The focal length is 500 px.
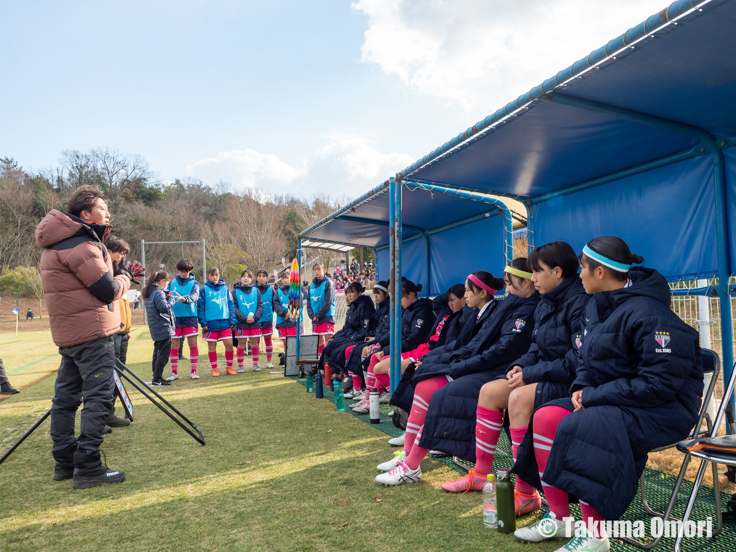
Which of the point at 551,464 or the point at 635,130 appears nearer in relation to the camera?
the point at 551,464

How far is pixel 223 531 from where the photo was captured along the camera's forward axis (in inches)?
106

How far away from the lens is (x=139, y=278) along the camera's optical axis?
4.80 m

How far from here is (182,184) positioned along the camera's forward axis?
187 ft

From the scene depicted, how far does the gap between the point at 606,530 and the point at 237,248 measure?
122 ft

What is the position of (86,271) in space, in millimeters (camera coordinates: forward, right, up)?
(3301, -1877, 31)

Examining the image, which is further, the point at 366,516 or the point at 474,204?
the point at 474,204

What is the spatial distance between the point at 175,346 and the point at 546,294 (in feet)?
21.0

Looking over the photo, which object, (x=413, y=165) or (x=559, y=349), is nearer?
(x=559, y=349)

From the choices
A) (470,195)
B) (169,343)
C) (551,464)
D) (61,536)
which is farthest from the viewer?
(169,343)

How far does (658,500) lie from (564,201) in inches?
101

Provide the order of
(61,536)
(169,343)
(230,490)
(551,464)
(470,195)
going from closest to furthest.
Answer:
1. (551,464)
2. (61,536)
3. (230,490)
4. (470,195)
5. (169,343)

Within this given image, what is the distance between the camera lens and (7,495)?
3281 millimetres

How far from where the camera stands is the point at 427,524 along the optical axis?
8.71 ft

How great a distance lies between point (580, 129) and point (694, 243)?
1113mm

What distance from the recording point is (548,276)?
3051 millimetres

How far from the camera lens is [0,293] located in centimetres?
3397

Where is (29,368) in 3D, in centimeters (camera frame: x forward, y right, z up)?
(980, -670, -183)

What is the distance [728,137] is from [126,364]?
10.2 meters

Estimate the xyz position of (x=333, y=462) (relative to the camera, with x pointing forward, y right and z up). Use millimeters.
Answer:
(3744, -264, -1413)

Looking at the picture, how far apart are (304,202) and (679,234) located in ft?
138

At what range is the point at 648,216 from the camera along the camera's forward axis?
12.0ft

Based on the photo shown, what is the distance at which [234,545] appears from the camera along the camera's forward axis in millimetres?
2518
